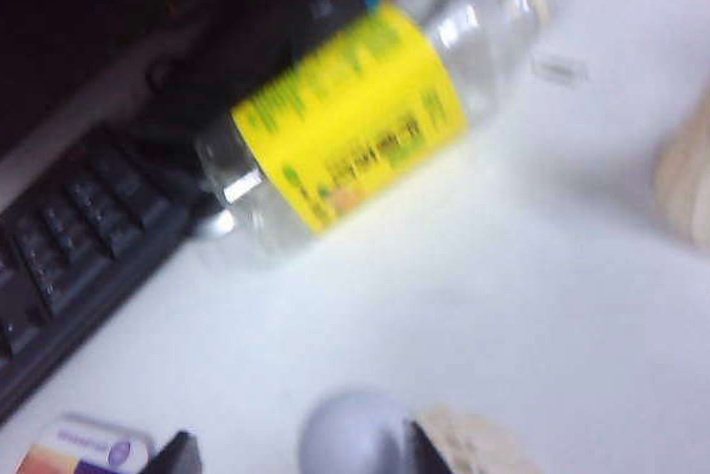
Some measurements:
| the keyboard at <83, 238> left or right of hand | Left |
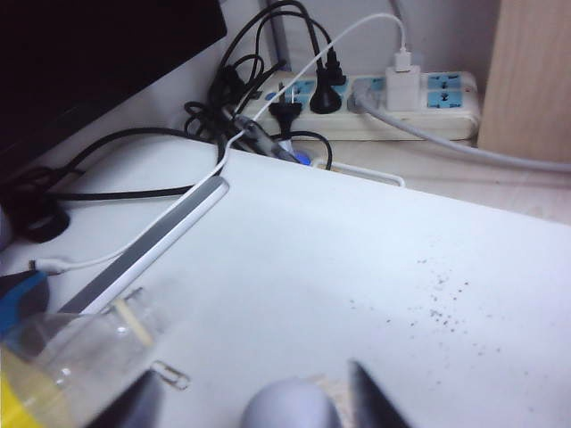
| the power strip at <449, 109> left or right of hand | Right |
